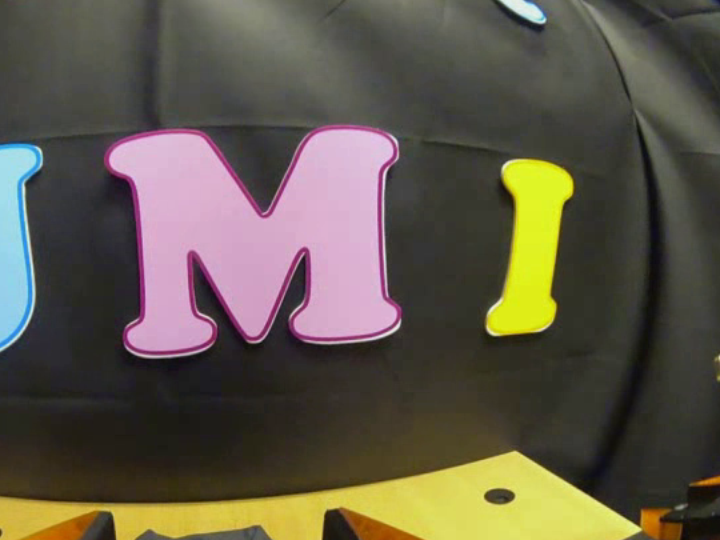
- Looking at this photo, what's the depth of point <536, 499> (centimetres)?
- 54.9 cm.
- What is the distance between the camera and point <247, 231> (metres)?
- 0.427 m.
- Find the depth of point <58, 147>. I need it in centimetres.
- 35.6 cm.
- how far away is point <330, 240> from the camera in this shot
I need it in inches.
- 18.0 in.
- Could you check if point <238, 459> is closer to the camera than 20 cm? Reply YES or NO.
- NO.
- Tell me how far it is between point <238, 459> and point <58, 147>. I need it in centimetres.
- 49.2 cm.
